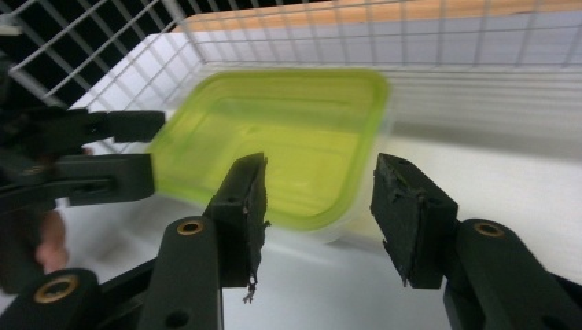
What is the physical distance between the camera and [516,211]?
155 mm

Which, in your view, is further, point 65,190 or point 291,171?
point 291,171

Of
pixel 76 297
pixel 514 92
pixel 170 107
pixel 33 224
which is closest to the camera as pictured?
pixel 76 297

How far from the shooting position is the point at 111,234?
0.848 ft

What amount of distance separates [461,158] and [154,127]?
220 mm

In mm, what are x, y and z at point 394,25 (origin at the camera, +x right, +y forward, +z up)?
(103, 294, 138)

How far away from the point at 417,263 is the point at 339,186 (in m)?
0.12

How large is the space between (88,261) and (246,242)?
0.24 metres

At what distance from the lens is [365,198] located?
188 mm

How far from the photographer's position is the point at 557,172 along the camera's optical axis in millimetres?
160

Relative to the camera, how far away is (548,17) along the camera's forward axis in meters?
0.24

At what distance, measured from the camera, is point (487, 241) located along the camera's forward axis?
0.07 metres

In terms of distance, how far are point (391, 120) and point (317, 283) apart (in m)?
0.12

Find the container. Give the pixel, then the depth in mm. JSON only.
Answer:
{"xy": [275, 138], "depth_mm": 243}

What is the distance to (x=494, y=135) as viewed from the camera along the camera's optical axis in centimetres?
18.5

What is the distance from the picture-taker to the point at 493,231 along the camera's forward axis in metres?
0.07

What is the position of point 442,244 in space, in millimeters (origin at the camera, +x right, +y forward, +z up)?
(38, 75, -20)

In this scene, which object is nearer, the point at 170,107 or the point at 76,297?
the point at 76,297
